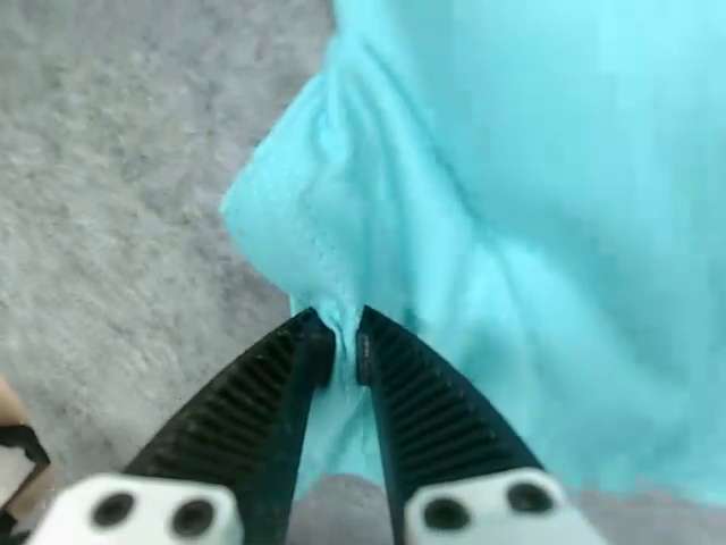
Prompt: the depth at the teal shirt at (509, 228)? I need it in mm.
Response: 122 mm

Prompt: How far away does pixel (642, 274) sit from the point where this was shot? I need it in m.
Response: 0.12 m

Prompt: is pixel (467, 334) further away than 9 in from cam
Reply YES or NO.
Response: NO

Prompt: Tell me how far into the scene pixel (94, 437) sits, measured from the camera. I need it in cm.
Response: 18 cm

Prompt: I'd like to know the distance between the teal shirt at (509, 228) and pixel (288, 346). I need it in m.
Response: 0.06 m

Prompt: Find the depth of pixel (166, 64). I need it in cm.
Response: 11 cm

